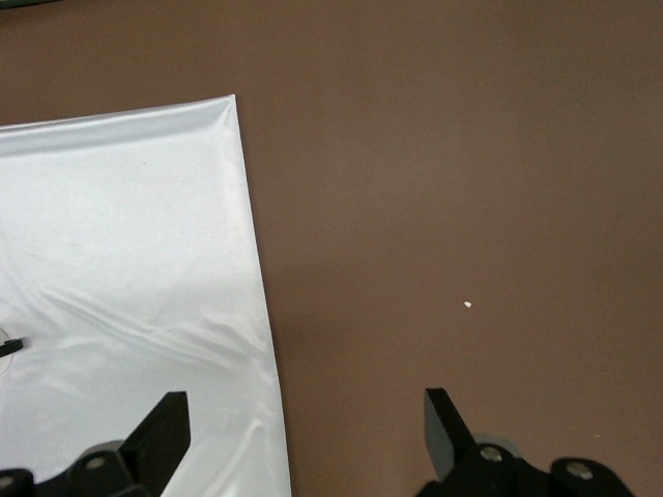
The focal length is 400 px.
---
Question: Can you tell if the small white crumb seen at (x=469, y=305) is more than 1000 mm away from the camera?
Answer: Nope.

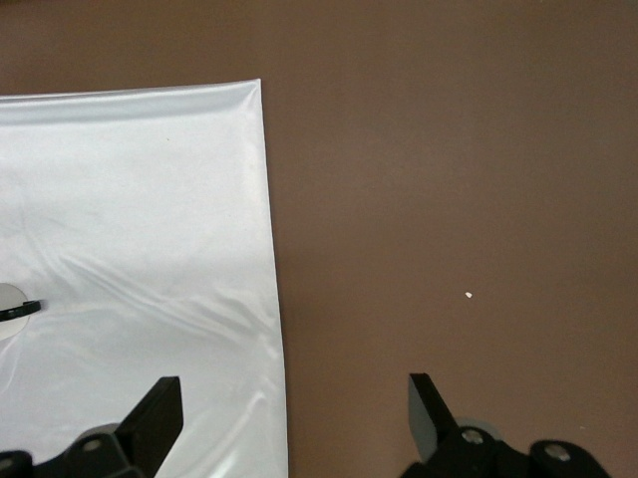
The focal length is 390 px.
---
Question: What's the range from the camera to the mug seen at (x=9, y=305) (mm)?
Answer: 594

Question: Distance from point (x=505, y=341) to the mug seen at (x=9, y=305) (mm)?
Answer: 783

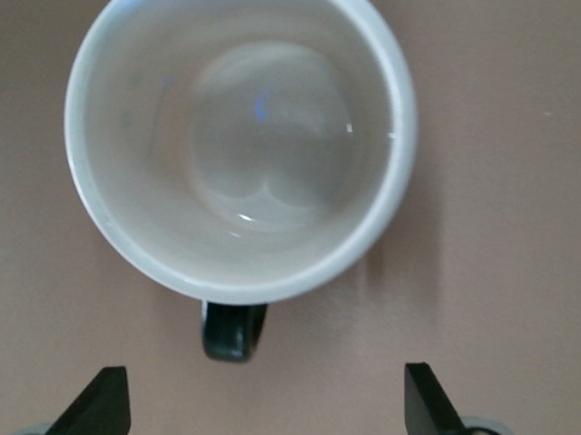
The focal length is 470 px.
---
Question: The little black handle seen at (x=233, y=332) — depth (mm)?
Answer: 152

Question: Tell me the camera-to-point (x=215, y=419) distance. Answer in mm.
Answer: 226

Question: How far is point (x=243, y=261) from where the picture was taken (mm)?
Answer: 158

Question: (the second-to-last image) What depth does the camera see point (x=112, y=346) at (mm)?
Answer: 616

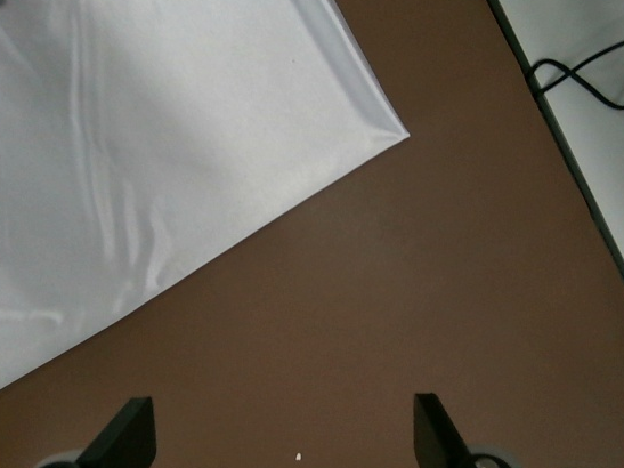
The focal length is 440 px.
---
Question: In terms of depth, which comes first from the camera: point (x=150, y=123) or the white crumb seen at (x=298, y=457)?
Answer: point (x=150, y=123)

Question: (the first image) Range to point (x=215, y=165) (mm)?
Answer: 587

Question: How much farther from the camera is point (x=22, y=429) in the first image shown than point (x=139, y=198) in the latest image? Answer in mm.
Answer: 87

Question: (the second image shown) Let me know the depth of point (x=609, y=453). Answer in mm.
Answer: 629

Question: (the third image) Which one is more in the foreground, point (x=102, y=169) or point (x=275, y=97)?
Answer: point (x=102, y=169)

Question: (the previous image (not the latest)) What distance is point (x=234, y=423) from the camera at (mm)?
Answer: 225

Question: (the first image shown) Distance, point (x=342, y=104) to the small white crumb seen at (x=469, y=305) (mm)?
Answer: 352

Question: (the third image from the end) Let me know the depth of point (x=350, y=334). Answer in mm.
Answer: 615

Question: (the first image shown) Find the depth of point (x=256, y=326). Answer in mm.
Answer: 606

